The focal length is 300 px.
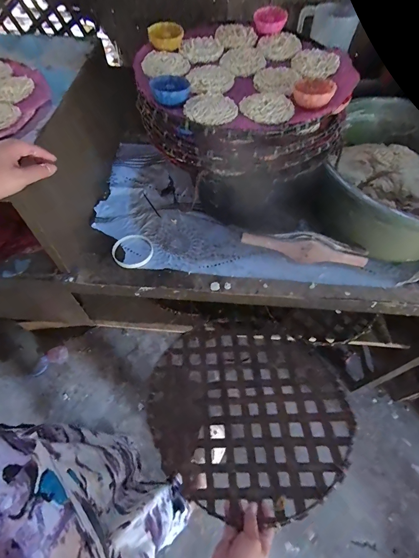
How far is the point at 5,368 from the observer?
4.319ft

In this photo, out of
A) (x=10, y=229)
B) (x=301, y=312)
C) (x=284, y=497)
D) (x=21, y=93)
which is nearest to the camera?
(x=284, y=497)

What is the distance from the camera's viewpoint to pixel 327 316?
88.1 cm

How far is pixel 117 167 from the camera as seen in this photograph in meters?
0.829

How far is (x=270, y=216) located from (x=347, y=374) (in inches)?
32.47

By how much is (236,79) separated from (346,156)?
373 mm

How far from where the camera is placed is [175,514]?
73.0cm

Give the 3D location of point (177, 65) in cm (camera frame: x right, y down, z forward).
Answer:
(-5.4, -36.4, 51.1)

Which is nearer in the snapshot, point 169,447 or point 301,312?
point 169,447

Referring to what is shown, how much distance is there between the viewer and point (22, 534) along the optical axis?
0.229 m

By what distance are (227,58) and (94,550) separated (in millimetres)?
696

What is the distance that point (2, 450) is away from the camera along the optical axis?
26.2 cm

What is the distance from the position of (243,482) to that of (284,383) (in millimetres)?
194

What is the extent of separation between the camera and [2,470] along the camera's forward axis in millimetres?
247

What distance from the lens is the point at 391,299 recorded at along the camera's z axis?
0.618 meters

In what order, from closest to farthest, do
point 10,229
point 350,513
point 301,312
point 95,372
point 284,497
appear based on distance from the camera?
point 284,497
point 10,229
point 301,312
point 350,513
point 95,372

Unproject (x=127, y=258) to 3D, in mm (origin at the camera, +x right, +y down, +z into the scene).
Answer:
(-183, -45, 670)

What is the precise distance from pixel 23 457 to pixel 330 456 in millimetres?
485

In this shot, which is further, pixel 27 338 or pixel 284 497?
pixel 27 338

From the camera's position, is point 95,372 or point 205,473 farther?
point 95,372

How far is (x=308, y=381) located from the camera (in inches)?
24.25

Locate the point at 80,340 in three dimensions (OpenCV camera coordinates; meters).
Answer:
(-0.570, 0.274, 1.325)

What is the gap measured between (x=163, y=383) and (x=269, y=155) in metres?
0.488
